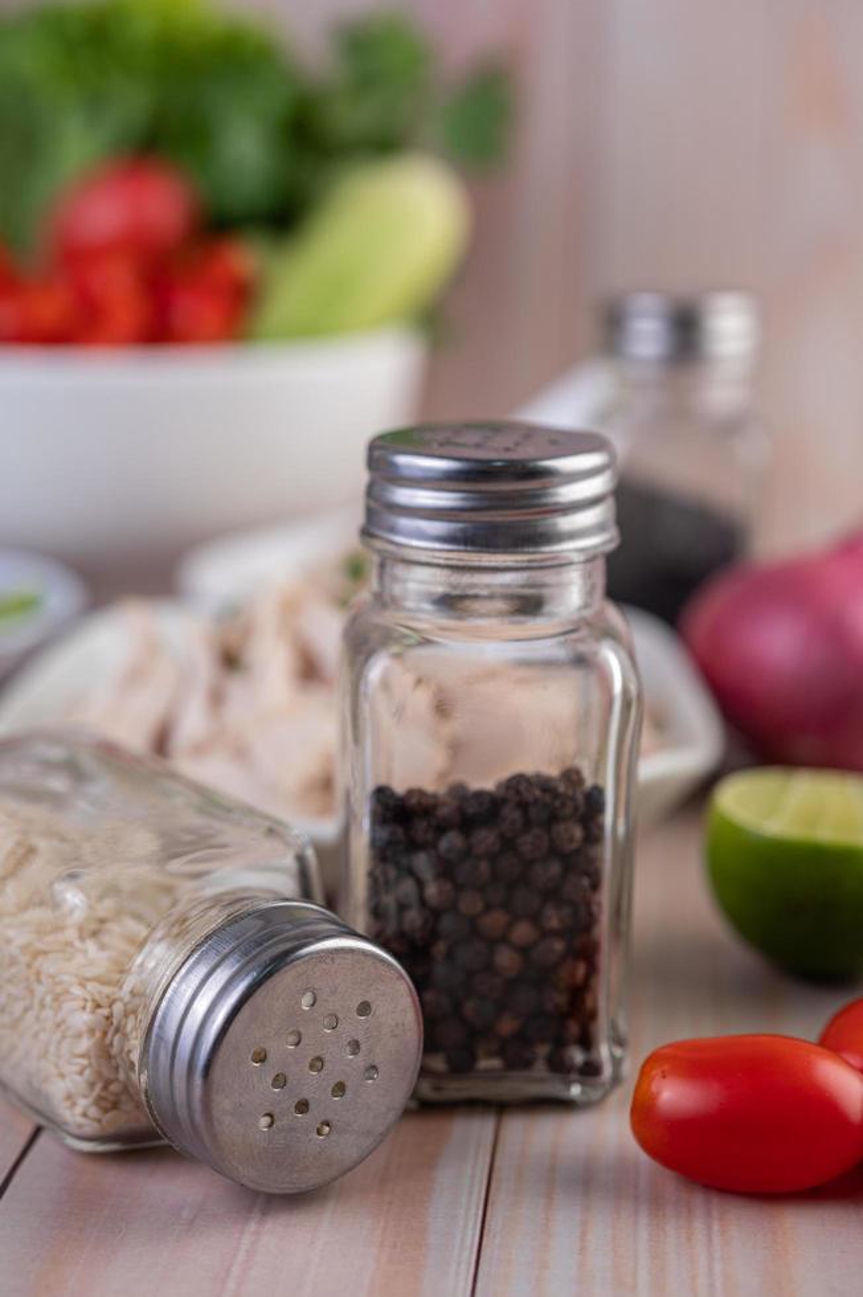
- What's the grasp width for the metal screw-on lid at pixel x=282, y=1047, in centimeters?
- 4.2 cm.
- What's the grasp width for the green vegetable in bowl at pixel x=368, y=252, in centimeters?
- 4.0 cm.
- What's the grasp width for the glass pepper shaker at pixel x=495, y=752, in centimeters?
- 4.9 cm.
- What's the grasp width for the blurred shaker in background at pixel x=682, y=441, in centimeters?
- 4.0 cm.
- The red cherry tomato at pixel x=126, y=212 — real length, in centimeters?
- 4.1 cm.
- Which one is closer up, the red cherry tomato at pixel x=126, y=212 or the metal screw-on lid at pixel x=282, y=1047?
- The metal screw-on lid.
- Length of the glass pepper shaker at pixel x=495, y=752 (longest side), in centimeters?
- 11.5 cm.
